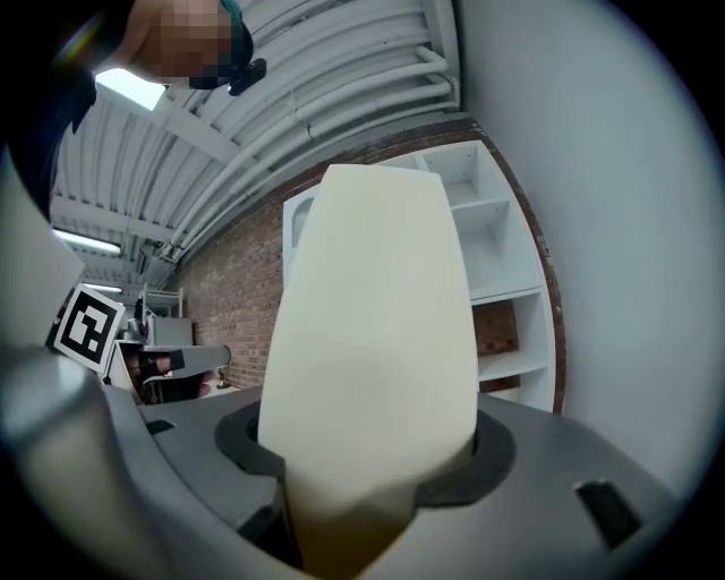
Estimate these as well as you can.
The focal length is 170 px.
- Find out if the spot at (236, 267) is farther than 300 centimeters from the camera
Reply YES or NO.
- NO
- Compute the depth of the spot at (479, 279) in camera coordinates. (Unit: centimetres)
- 69.1 centimeters
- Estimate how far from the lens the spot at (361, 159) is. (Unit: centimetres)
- 111.6 centimeters
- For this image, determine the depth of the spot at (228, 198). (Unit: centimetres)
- 130.4 centimeters
